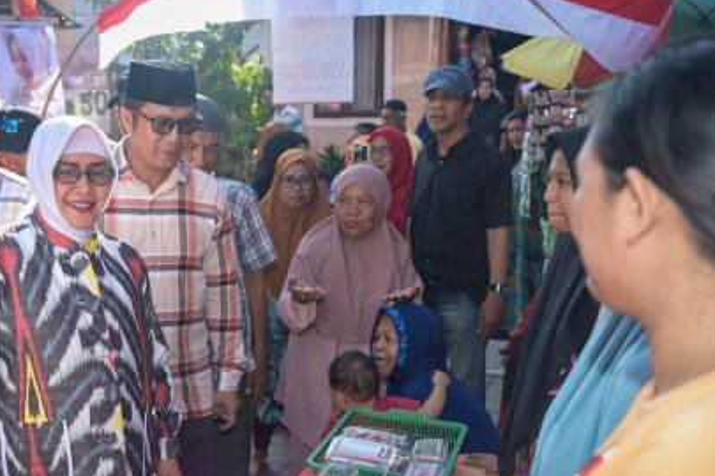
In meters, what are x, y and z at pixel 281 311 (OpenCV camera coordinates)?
(-0.43, 0.41, 3.80)

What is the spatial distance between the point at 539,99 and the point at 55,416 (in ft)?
18.0

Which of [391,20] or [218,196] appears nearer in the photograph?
[218,196]

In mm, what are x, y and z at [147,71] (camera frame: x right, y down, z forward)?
(-847, -670, 2755)

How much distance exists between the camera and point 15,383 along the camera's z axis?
1.85 m

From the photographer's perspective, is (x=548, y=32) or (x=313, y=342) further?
(x=548, y=32)

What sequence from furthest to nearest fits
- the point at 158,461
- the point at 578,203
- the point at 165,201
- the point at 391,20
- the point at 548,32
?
the point at 391,20, the point at 548,32, the point at 165,201, the point at 158,461, the point at 578,203

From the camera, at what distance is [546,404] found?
7.17 feet

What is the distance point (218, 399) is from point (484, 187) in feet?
7.05

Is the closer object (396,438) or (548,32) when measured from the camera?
(396,438)

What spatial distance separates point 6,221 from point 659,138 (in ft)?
8.61

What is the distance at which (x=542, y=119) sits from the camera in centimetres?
625

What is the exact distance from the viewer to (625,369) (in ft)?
4.38

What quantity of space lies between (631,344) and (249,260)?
2.37 metres

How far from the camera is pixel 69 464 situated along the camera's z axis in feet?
6.11

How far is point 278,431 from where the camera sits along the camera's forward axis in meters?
5.09

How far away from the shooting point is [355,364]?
128 inches

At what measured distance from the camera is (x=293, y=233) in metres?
4.66

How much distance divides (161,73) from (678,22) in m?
3.24

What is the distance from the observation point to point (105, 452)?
6.25 ft

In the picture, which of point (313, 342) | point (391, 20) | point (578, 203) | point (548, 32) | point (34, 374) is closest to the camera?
point (578, 203)

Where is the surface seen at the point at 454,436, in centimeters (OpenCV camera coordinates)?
(36, 73, 251)

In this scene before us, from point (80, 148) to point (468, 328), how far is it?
2758mm
